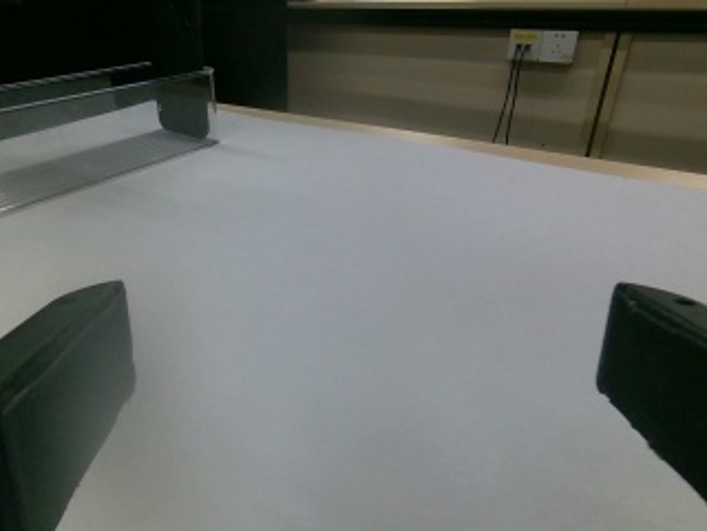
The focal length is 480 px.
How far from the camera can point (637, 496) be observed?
16.0cm

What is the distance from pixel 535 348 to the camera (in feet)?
0.73

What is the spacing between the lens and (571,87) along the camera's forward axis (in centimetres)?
140.2

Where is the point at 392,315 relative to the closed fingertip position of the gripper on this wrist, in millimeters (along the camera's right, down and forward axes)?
(18, 18, 130)

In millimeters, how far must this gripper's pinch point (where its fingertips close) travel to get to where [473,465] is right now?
94

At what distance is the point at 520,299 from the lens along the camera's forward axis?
0.834ft

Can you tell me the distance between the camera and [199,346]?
220 millimetres

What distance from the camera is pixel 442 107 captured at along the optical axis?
159.3cm

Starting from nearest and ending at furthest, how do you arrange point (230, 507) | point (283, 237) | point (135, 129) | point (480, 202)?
point (230, 507)
point (283, 237)
point (480, 202)
point (135, 129)

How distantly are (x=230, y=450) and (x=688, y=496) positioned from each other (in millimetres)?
152

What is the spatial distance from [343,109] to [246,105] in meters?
0.45

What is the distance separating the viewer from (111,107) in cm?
38.2

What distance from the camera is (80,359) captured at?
0.226 ft

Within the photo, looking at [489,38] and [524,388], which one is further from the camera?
[489,38]

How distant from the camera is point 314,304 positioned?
0.25 meters

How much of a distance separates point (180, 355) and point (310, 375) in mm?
62

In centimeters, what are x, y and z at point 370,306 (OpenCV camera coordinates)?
(0.8, 2.1, 24.9)

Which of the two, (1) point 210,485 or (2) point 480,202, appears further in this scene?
(2) point 480,202

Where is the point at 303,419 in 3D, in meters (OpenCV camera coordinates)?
(-0.019, 0.060, 0.185)

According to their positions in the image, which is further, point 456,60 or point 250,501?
point 456,60

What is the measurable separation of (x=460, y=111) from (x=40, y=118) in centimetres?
141.3

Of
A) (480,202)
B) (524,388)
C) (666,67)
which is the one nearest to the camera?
(524,388)

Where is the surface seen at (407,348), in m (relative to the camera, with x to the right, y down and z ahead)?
(0.024, 0.038, 0.221)

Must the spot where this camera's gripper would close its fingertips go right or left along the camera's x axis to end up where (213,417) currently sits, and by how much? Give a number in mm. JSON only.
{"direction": "left", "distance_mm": 56}

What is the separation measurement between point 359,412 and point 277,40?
58.43 inches

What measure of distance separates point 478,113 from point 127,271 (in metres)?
1.46

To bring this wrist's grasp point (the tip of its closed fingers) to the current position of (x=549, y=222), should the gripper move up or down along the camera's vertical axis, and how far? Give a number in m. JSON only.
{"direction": "up", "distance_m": 0.035}
